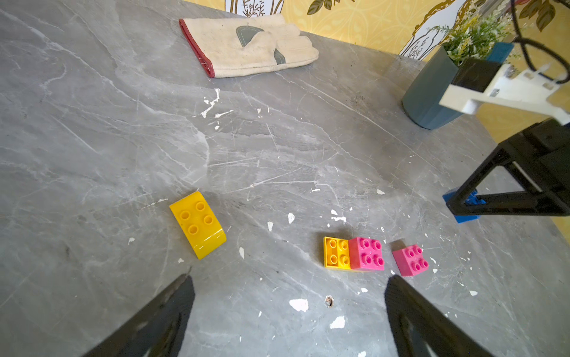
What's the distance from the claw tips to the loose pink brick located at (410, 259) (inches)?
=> 9.5
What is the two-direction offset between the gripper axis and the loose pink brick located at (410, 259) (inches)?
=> right 6.4, down 5.0
